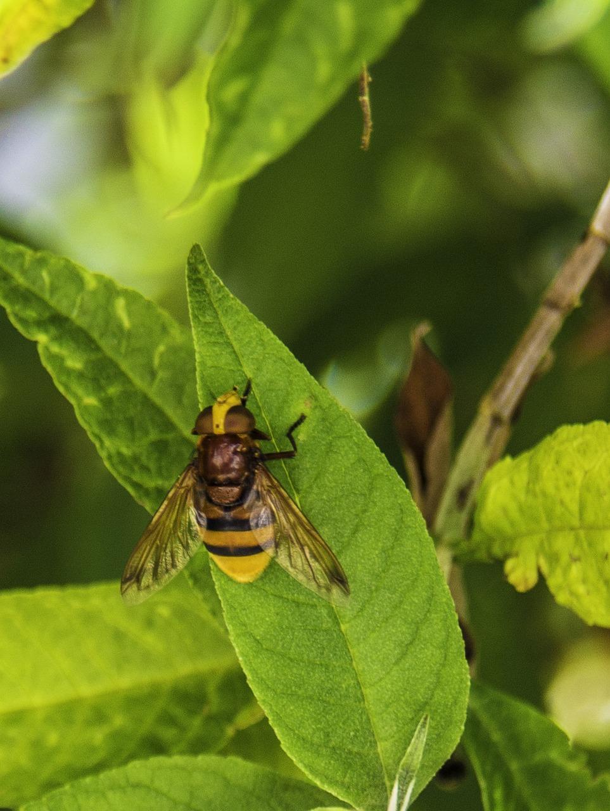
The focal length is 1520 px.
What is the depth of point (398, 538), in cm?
12.9
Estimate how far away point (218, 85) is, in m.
0.150
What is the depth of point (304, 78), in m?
0.155
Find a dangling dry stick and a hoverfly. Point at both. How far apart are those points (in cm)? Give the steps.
Dangling dry stick: pixel (365, 106), depth ≈ 14.7 cm
Hoverfly: pixel (231, 513), depth ≈ 16.0 cm
Gap across the image ≈ 4.3 cm
Depth gap = 16.0 - 14.7 = 1.3 cm
Straight-line distance = sqrt(gap across the image^2 + depth gap^2) = sqrt(4.3^2 + 1.3^2) = 4.5 cm
